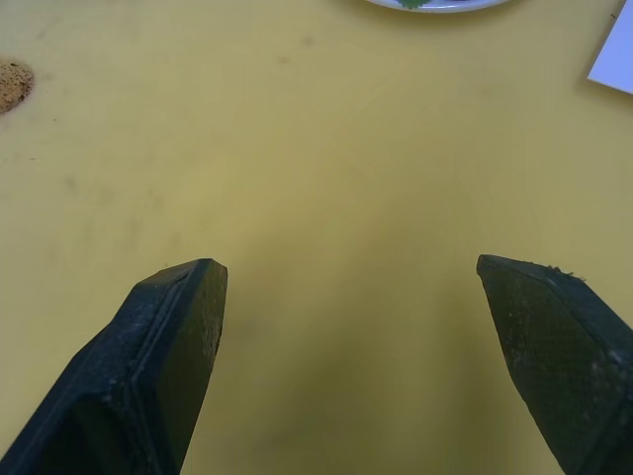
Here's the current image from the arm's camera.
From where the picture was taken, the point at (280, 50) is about 6.8 inches away.
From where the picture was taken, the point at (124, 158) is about 6.0 inches away.
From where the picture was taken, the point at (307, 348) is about 4.2 inches away.
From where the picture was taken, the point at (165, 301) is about 2.8 inches away.
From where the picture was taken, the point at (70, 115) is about 6.5 inches away.
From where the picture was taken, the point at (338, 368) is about 4.1 inches away.
